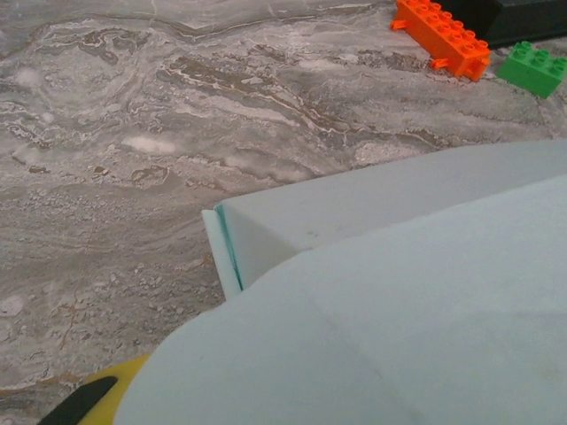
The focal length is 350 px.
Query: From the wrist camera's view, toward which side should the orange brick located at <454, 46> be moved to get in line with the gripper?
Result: Left
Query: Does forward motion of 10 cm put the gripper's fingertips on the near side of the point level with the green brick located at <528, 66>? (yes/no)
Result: Yes
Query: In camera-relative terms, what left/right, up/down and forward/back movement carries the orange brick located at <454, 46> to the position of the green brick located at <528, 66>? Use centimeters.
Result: Right 6.2 cm, down 1.9 cm, back 0.4 cm
